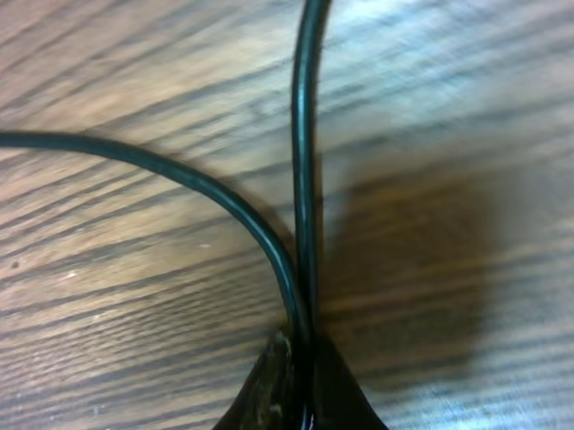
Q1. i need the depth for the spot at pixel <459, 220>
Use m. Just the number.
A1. 0.085

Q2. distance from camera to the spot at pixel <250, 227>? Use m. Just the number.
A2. 0.095

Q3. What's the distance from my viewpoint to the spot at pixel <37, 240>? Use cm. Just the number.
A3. 11.1

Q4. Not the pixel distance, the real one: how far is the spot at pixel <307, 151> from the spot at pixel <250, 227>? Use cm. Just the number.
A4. 2.3

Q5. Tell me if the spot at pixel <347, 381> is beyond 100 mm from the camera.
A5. No

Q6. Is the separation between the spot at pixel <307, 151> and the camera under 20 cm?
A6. Yes

